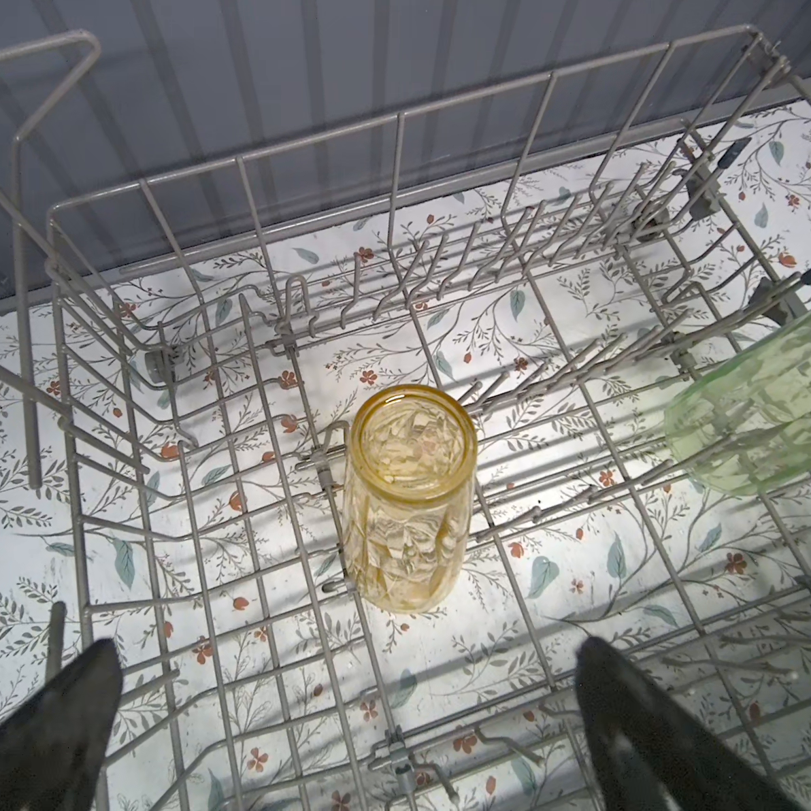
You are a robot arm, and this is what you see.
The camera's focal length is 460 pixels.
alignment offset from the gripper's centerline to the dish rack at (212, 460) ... 11.4 centimetres to the left and 13.1 centimetres down.
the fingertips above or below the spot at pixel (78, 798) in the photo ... Above.
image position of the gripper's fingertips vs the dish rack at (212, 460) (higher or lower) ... Lower.
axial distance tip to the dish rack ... 26.6 centimetres.
